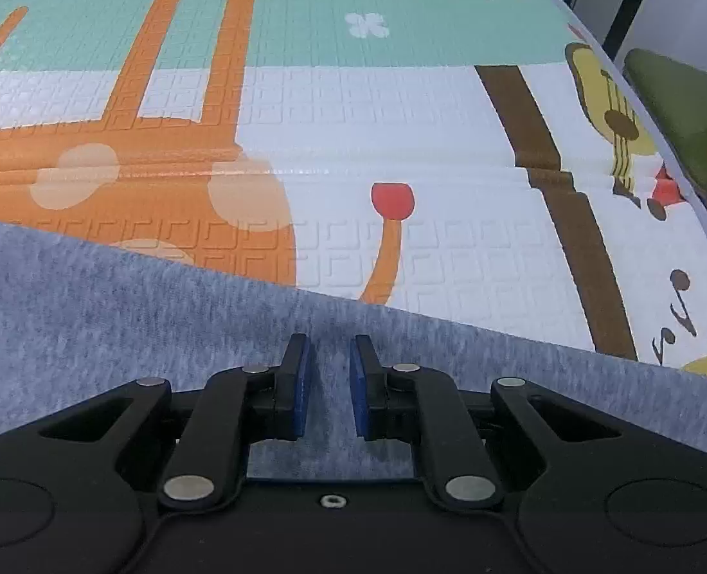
What's the z-distance of pixel <642, 313> from the camera? Tell me briefly. -> 7.9 inches from the camera.
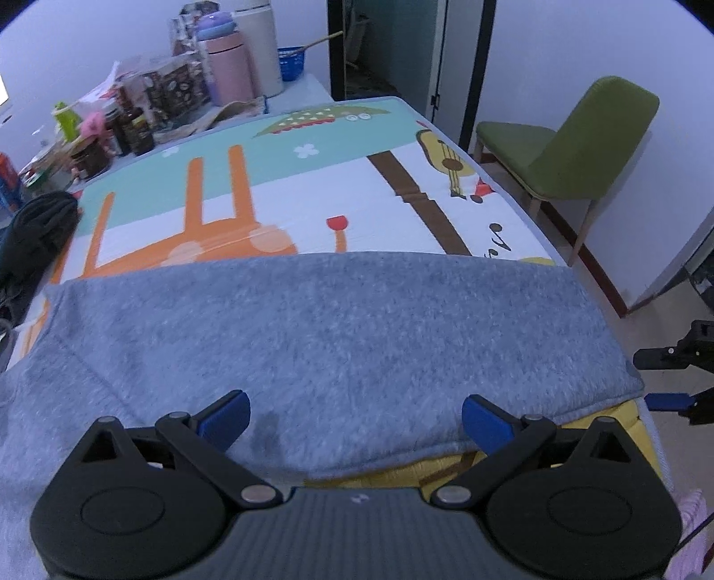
What's the z-distance of pixel <244, 361> from the camera? Tell me briefly. -> 8.7 inches from the camera.
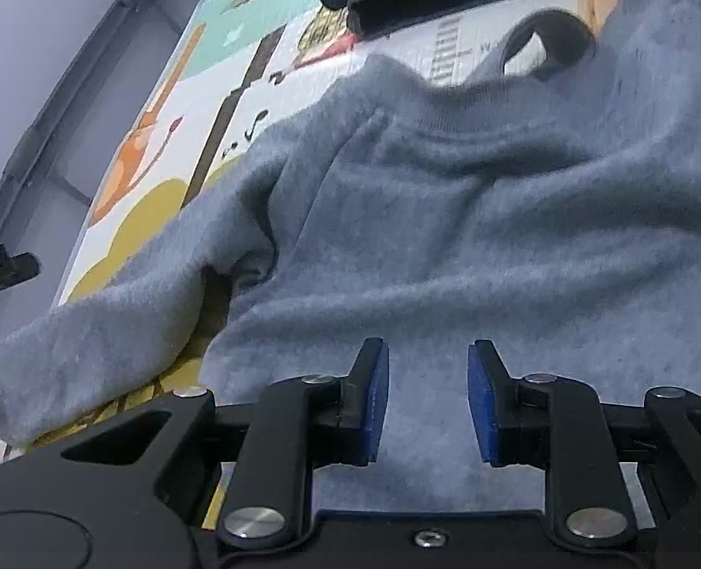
What's the z-distance of pixel <657, 7> from the camera? Tell me briefly. -> 12.1 inches from the camera.
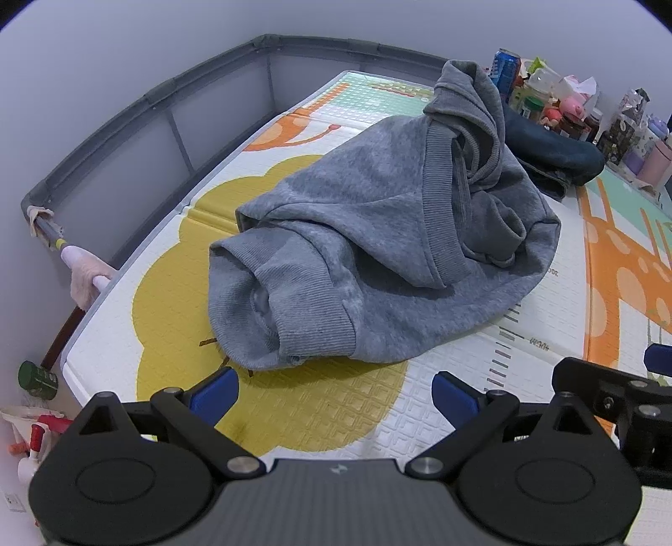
What's the z-distance of pixel <575, 123> from the camera? Tell me briefly. -> 20.4 inches from the camera.
